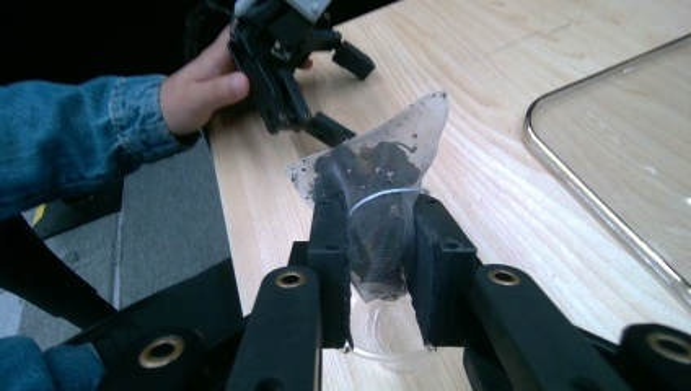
depth reading for the point at [401, 199]:
9.6 centimetres.
depth reading for the point at [380, 158]:
9.9 centimetres.
depth reading for the point at [488, 21]:
37.9 centimetres.
depth reading for the point at [137, 181]:
140.4 centimetres.
